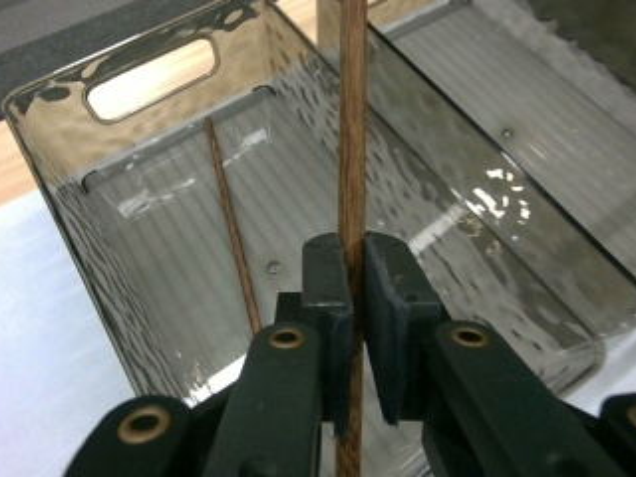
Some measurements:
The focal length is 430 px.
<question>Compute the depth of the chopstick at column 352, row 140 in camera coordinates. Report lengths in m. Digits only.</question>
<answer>0.086</answer>
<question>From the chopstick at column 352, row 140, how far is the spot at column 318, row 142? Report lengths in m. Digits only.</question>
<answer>0.211</answer>
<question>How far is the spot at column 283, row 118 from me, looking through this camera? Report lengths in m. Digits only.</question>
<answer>0.302</answer>
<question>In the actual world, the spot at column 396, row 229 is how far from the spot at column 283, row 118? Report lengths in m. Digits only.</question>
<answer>0.115</answer>
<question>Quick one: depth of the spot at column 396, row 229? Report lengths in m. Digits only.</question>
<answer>0.257</answer>
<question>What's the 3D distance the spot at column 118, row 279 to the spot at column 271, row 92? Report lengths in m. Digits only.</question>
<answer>0.169</answer>
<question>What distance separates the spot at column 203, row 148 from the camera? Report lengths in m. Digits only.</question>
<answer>0.294</answer>
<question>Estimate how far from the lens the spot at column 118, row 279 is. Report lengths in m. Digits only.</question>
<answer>0.228</answer>
